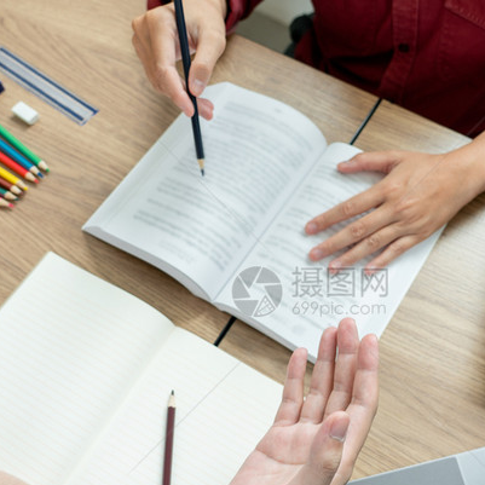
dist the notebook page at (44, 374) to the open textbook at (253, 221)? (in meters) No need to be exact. 0.24m
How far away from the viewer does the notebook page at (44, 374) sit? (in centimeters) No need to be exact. 63cm
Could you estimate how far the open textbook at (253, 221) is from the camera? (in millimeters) 696mm
